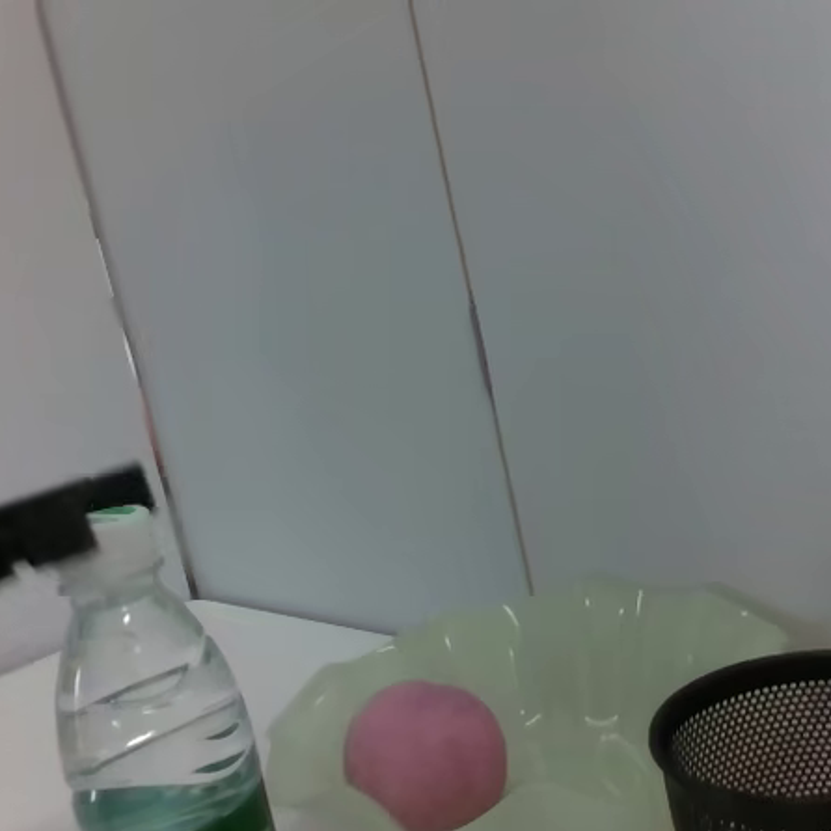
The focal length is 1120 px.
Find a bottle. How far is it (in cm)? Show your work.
Pixel: (153, 725)
Opposite edges: (59, 734), (237, 692)
Size in the image = sqrt((237 - 59)^2 + (734 - 692)^2) = 183 px
True size ≈ 5.6 cm
Distance = focal length * true size / size in the image = 1120 * 5.6 / 183 = 34.3 cm
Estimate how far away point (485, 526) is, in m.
0.633
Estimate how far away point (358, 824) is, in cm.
40.4
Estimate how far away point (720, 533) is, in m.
0.508
